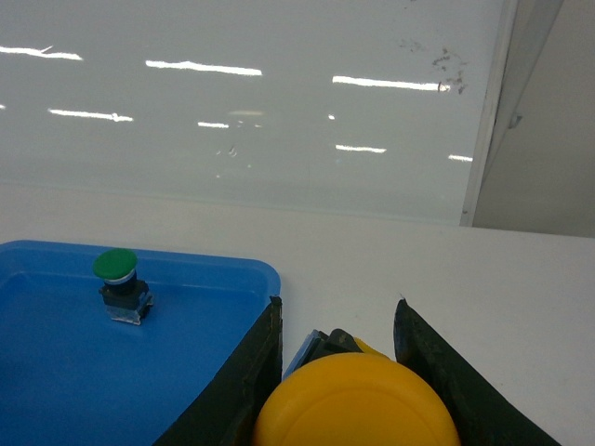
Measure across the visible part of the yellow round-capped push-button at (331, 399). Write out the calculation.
Actual size ≈ 3.1 cm
Opposite edges: (268, 399), (440, 399)
Size in pixels = 440 - 268 = 172 px
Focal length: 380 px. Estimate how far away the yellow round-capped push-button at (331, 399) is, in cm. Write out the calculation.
Distance = focal length · actual size / size in pixels = 380 · 3.1 / 172 = 6.8 cm
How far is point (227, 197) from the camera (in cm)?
57.2
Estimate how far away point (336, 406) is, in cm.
6.5
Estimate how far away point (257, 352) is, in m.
0.08
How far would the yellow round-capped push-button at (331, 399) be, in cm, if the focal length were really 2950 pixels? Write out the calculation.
Distance = focal length · actual size / size in pixels = 2950 · 3.1 / 172 = 53.2 cm
